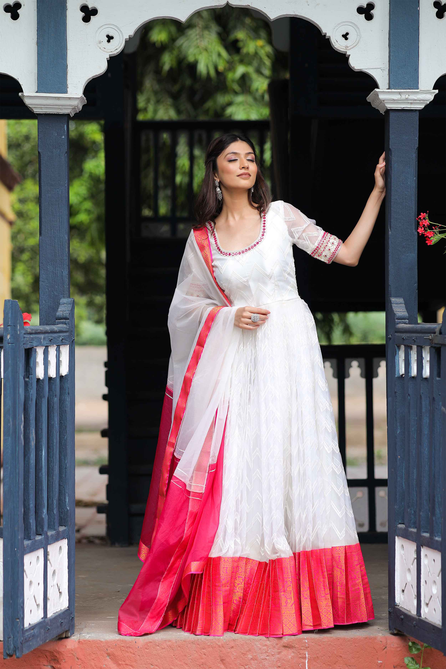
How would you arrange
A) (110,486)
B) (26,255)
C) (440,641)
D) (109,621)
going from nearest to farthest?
(440,641)
(109,621)
(110,486)
(26,255)

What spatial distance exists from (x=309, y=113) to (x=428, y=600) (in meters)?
4.41

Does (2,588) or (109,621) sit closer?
(2,588)

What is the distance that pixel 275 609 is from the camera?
608cm

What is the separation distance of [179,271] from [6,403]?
5.95 feet

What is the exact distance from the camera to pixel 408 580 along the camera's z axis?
6.03 metres

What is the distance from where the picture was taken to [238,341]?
666 cm

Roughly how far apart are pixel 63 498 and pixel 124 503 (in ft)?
12.8

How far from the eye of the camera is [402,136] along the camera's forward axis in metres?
6.45

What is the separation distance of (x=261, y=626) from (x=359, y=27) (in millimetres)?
2478

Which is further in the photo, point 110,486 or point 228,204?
point 110,486

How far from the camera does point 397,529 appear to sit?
20.2ft

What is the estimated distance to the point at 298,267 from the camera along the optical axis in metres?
9.70

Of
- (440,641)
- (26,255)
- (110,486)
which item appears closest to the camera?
(440,641)

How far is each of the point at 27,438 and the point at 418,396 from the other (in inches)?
58.4

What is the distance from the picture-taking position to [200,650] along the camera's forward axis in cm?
600

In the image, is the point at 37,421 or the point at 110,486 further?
the point at 110,486

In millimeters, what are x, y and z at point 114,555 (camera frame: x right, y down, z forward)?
(-665, 1356, 9445)

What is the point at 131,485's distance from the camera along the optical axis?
1029 cm

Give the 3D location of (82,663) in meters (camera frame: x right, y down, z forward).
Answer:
(-0.56, 1.30, 6.09)

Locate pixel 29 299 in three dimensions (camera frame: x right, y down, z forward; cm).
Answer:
(-442, -81, 3509)

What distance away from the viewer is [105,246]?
33.6 ft

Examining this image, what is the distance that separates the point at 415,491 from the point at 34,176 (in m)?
27.2
